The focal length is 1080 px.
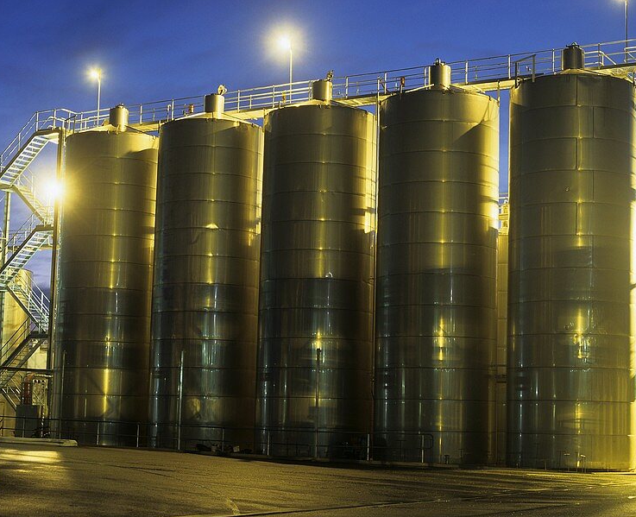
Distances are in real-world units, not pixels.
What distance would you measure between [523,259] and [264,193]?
11964 mm

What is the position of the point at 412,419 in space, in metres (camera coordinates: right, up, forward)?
(3.66, -6.21, 41.36)

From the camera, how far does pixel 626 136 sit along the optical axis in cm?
4136

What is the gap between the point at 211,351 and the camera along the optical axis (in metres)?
47.5

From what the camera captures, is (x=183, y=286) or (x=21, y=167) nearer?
(x=183, y=286)

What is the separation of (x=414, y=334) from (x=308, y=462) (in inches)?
256

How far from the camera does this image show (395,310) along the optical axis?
42315 millimetres

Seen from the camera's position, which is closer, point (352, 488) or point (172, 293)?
point (352, 488)

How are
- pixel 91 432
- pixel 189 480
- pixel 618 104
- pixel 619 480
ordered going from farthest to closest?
pixel 91 432 → pixel 618 104 → pixel 619 480 → pixel 189 480

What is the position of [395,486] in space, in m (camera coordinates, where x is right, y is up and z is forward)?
(1.97, -5.77, 27.20)

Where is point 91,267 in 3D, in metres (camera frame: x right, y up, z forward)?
(-10.78, -0.45, 51.37)

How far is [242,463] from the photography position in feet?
114

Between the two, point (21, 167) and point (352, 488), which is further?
point (21, 167)

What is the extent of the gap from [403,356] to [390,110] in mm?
10150

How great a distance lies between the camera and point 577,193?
40026 mm

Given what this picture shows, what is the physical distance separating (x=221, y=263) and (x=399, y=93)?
440 inches

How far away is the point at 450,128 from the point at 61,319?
836 inches

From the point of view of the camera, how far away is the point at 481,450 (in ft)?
136

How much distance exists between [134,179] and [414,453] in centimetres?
2025

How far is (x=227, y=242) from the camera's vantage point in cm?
4854

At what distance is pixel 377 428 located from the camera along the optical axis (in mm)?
42290

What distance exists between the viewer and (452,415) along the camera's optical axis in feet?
135

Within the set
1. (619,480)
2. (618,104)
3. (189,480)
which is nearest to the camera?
(189,480)
